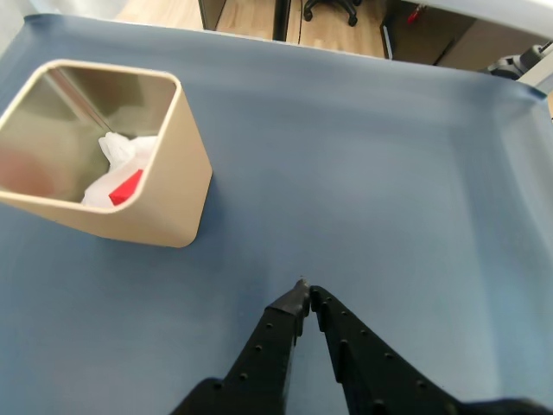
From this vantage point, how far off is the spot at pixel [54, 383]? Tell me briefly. The distance between the lens and the spot at pixel [54, 383] is 16 centimetres.
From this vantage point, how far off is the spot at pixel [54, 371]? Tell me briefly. The distance between the lens and the spot at pixel [54, 371] is 16 centimetres.
